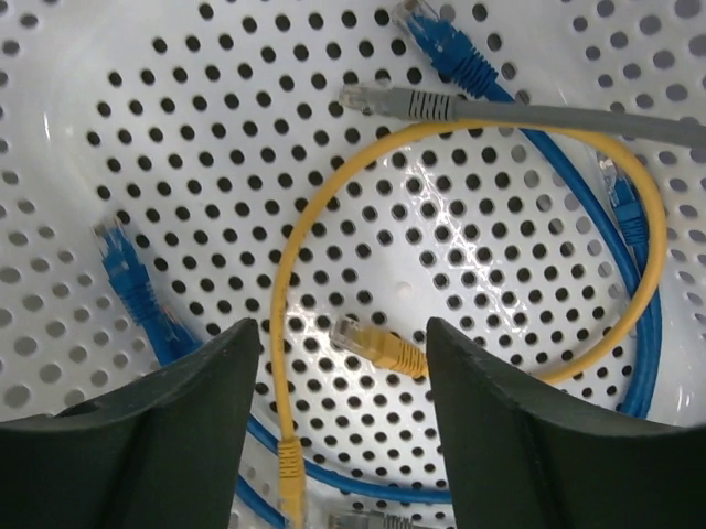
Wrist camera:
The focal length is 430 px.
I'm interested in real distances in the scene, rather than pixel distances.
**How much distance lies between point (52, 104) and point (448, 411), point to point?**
~17.6 cm

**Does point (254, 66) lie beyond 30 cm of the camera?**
No

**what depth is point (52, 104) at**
~16.0 cm

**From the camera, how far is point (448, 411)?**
~11.5 cm

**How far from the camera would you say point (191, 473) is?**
~8.4 cm

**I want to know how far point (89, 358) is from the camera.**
~15.3 cm

